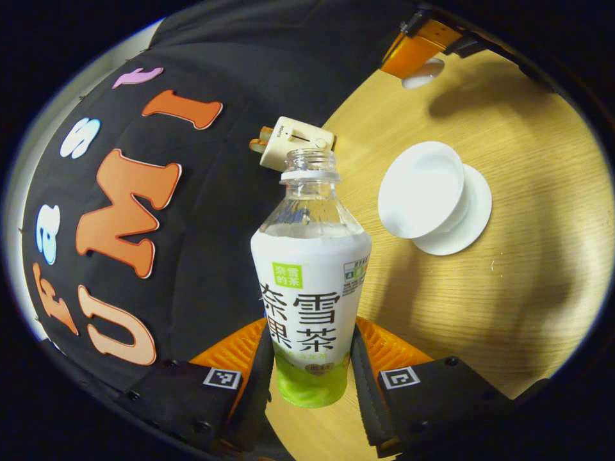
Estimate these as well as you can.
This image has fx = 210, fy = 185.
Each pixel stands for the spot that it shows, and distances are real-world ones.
Q1. What's the length of the vector from pixel (346,250) to pixel (143,251)?
A1. 59.8 centimeters

Q2. Length of the straight line joining pixel (371,337) and pixel (351,260)?
A2. 6.3 centimeters

Q3. If I'm looking through this camera, how far away is pixel (351,260)?
A3. 7.8 centimeters

Q4. What's the spatial distance between pixel (234,203) and pixel (142,289)?
A4. 40.7 centimeters

Q5. Compute the depth of pixel (143,251) in camera coordinates.
A5. 43.6 centimeters

